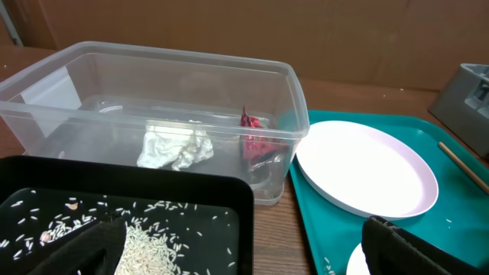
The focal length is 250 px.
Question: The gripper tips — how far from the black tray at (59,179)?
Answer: 10.4 in.

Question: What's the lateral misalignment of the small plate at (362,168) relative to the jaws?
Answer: Right by 6.6 in.

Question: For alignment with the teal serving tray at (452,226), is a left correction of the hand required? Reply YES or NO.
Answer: NO.

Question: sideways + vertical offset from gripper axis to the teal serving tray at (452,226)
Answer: Right by 9.8 in, down by 6.0 in.

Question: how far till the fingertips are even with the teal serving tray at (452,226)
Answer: 5.8 in.

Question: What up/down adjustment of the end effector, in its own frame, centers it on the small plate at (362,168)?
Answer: Down by 4.8 in.

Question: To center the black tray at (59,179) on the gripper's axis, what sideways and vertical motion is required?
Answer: Left by 7.9 in, down by 3.4 in.

